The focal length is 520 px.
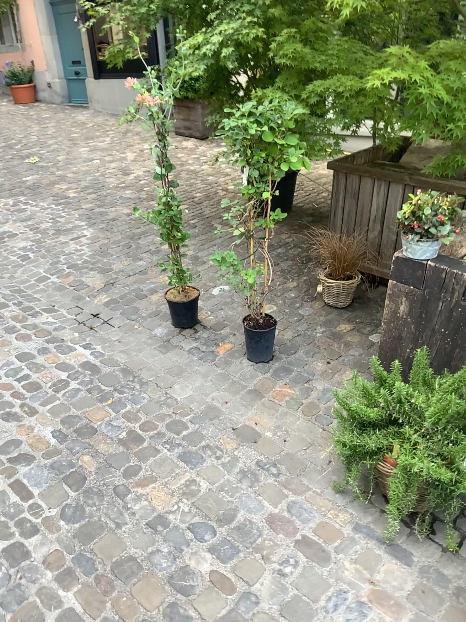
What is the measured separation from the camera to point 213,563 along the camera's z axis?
166cm

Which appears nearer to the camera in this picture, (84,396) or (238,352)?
(84,396)

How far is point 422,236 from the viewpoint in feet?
6.41

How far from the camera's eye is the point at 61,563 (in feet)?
5.44

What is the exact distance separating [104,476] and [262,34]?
9.00 feet

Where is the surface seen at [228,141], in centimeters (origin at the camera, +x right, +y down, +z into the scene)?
(-2, -70, 223)

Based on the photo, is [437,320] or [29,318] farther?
[29,318]

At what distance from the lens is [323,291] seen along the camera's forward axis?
10.4 feet

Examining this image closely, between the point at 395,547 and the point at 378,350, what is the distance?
797 millimetres

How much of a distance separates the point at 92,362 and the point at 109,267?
1.28m

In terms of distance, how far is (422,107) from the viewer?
2.40m

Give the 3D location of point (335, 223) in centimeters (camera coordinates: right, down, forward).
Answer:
(70, -54, 349)

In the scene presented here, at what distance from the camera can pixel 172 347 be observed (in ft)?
9.42

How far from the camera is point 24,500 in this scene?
1.89 m

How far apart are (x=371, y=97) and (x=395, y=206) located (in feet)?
2.60

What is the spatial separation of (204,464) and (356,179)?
6.91ft

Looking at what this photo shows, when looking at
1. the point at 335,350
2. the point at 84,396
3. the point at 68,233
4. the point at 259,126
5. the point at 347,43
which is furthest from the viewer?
the point at 68,233

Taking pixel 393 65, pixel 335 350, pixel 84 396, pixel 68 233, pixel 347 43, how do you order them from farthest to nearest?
pixel 68 233
pixel 347 43
pixel 335 350
pixel 84 396
pixel 393 65

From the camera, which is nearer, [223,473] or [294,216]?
[223,473]

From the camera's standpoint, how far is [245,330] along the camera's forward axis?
2.68m

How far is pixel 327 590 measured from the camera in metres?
1.58

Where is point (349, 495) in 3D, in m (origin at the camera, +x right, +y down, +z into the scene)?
(0.44, 0.72, 1.93)

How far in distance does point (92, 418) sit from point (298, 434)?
3.01 feet
